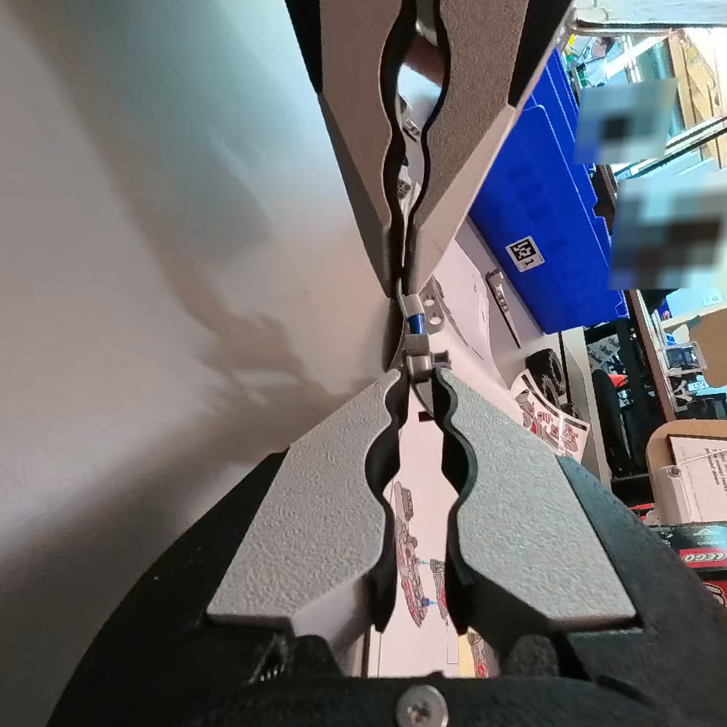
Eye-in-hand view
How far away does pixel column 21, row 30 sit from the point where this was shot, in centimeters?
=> 16.3 centimetres
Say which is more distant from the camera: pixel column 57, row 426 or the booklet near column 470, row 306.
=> the booklet near column 470, row 306
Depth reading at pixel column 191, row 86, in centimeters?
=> 21.3 centimetres
